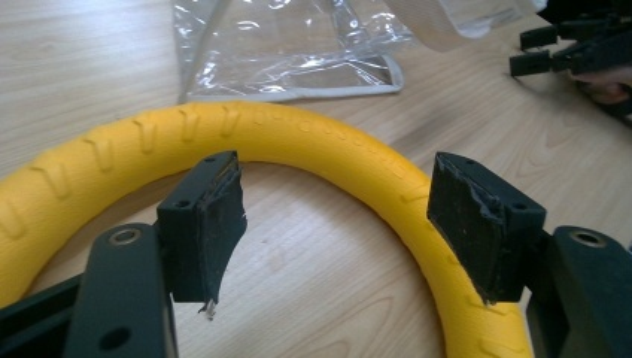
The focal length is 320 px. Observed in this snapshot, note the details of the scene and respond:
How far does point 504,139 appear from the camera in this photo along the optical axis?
0.318 metres

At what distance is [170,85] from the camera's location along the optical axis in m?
0.254

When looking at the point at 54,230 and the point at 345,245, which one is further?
the point at 345,245

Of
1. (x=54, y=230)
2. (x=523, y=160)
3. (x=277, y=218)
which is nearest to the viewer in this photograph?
(x=54, y=230)

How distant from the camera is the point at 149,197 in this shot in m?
0.201

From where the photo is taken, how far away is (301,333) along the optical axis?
0.180 meters

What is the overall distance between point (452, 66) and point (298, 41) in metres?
0.179

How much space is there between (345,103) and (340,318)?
18.0cm

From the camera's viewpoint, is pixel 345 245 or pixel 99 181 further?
pixel 345 245

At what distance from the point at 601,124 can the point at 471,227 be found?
42.0 centimetres

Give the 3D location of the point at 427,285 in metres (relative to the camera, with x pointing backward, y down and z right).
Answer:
(-0.213, 0.070, 0.073)

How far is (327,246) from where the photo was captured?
0.211 meters

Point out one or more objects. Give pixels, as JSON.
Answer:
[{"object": "ring", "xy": [313, 137]}]

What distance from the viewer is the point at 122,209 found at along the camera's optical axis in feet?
0.633

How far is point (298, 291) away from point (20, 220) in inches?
5.65

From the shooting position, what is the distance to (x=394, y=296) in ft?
0.669

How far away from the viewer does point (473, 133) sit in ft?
1.020

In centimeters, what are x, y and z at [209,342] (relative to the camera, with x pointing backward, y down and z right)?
(-16.7, 8.5, -5.5)
